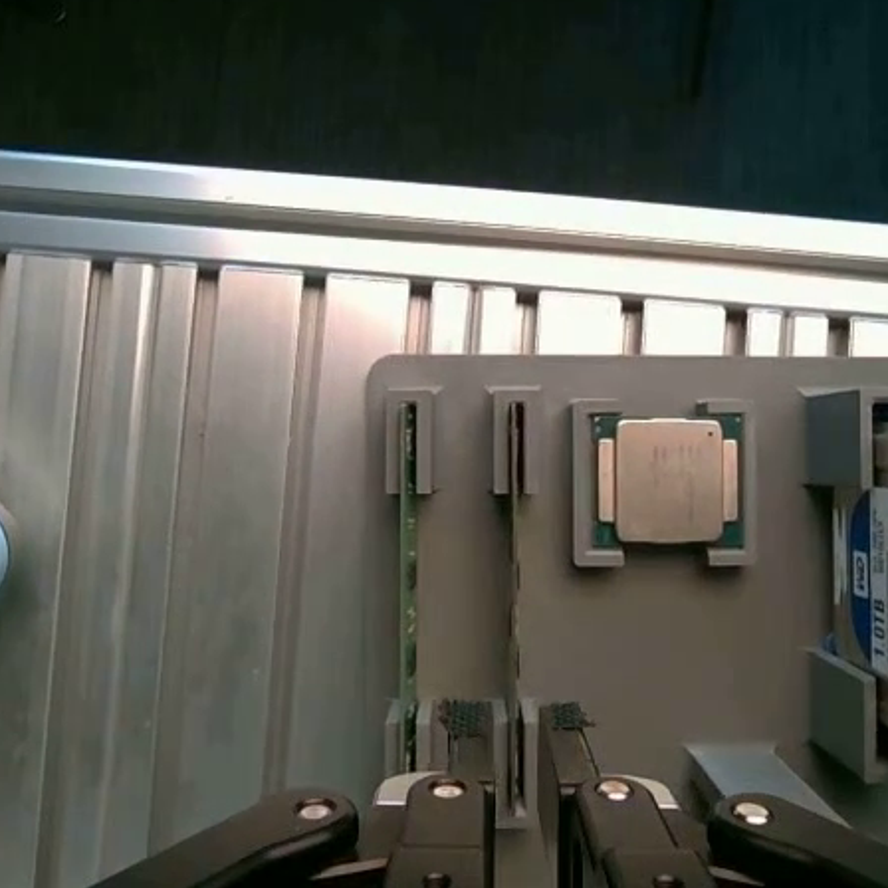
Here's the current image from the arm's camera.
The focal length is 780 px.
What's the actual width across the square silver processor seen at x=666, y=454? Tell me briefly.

roughly 3.8 centimeters

